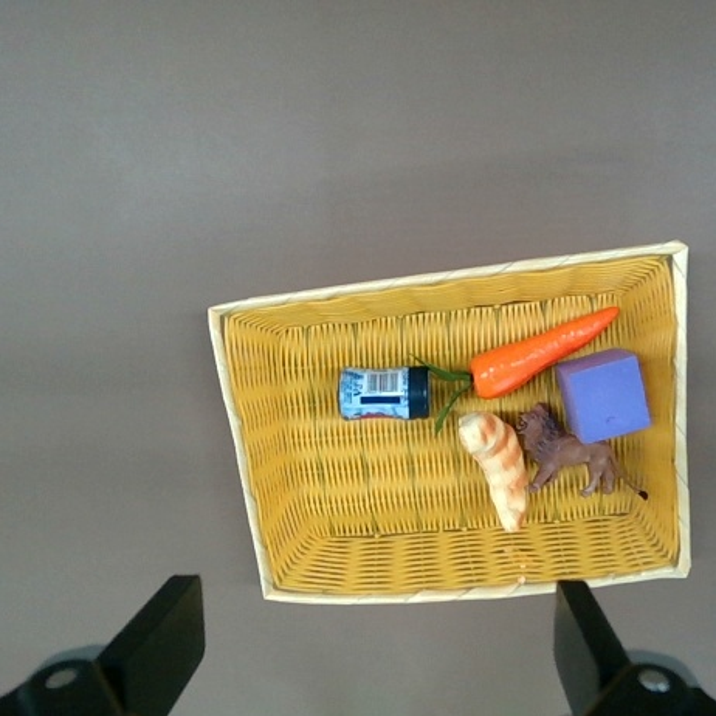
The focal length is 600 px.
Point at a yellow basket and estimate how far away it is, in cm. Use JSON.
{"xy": [371, 510], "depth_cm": 59.2}
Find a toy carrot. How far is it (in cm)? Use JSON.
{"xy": [499, 371], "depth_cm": 52.2}
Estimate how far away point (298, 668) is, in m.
0.635
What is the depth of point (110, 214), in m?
0.545
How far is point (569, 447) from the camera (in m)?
0.532
